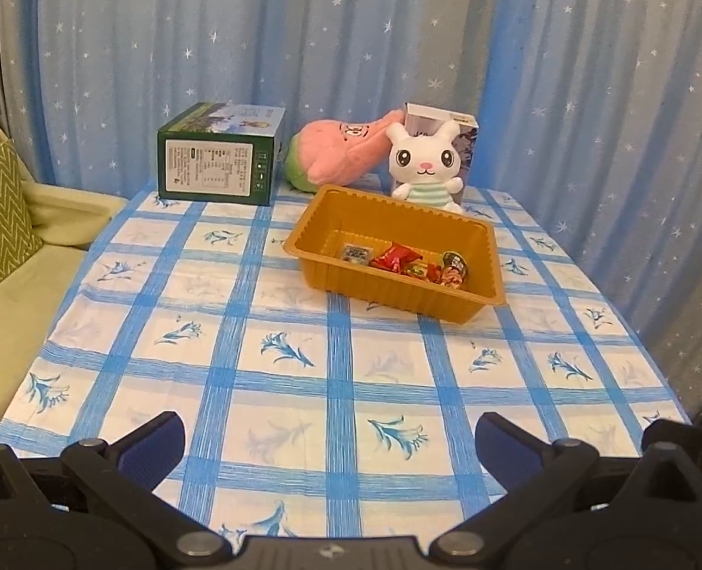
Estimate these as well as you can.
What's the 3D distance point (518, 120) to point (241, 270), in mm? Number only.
753
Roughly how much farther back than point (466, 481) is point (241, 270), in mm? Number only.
222
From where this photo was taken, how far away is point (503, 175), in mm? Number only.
1029
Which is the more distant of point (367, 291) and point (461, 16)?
point (461, 16)
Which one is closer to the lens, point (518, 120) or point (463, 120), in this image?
point (463, 120)
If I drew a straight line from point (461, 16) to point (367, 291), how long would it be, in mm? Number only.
653
